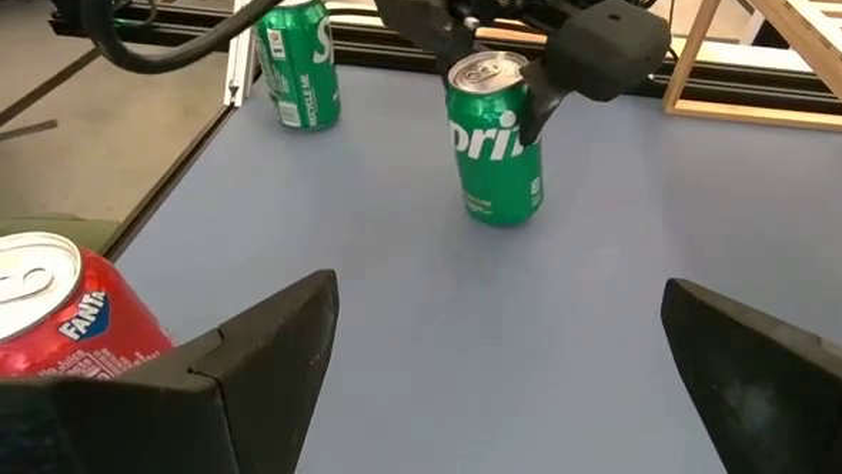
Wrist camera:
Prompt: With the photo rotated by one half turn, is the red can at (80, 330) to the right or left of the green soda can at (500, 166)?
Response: Right

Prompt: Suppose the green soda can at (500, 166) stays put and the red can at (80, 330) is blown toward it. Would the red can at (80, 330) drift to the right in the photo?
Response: Yes

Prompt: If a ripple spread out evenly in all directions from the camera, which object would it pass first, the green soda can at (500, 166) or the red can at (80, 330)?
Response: The red can

